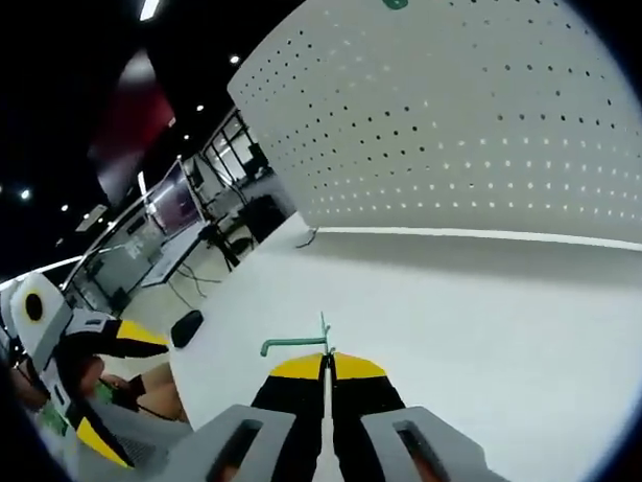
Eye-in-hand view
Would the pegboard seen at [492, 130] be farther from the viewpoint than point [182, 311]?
no
